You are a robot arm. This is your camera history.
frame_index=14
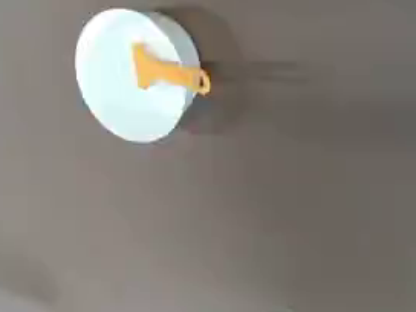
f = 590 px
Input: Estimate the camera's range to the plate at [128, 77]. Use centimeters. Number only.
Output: 53.3
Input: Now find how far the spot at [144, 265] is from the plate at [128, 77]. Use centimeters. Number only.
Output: 22.6
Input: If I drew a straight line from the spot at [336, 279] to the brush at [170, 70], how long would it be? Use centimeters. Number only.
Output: 22.7
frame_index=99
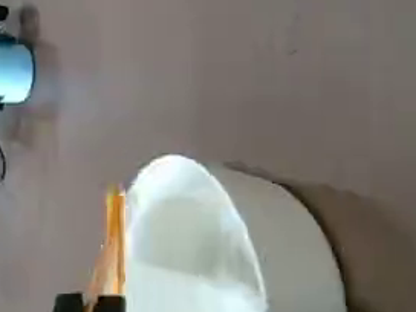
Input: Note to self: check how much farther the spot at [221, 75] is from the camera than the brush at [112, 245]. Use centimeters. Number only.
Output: 10.8
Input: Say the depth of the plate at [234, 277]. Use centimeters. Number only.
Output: 26.0
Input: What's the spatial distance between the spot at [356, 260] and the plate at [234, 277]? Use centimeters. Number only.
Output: 5.8
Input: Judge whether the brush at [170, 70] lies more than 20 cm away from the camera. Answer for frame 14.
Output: Yes
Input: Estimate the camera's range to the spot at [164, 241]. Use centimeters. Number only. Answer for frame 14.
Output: 62.4
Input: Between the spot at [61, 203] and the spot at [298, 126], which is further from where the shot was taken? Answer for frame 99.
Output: spot at [61, 203]
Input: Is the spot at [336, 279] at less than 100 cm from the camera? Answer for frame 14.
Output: Yes
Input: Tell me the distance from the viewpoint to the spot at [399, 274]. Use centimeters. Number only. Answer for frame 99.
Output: 20.7
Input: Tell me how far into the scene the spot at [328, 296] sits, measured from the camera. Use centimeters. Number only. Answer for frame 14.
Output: 54.5
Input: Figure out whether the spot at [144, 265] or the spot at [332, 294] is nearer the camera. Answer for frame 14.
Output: spot at [332, 294]
